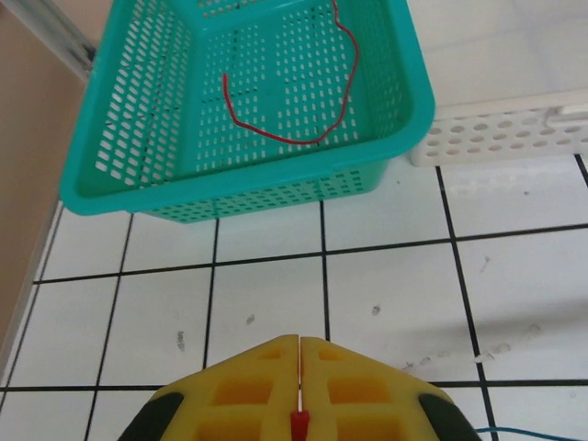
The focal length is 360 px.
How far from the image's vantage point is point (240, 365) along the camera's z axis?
75mm

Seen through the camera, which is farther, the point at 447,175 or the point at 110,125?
the point at 110,125

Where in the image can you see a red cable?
[318,140]

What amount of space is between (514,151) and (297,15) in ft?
0.98

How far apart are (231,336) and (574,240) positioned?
0.26 meters

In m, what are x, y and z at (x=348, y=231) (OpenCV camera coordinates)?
(0.047, 0.008, 0.301)

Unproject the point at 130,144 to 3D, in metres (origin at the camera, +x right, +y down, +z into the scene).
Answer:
(-0.144, -0.069, 0.323)

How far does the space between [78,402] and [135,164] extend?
209 mm

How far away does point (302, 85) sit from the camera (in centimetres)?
38.3

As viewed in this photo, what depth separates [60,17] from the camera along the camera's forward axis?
521mm

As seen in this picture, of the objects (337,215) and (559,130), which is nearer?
(559,130)

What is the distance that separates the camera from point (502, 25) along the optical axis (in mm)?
342

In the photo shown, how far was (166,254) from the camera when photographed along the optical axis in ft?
1.12

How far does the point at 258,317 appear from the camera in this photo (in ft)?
0.95

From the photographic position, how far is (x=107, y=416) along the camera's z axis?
29.1 cm

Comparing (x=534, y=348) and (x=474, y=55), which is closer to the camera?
(x=534, y=348)

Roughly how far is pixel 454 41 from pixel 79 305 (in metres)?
0.44

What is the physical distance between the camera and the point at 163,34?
0.41m
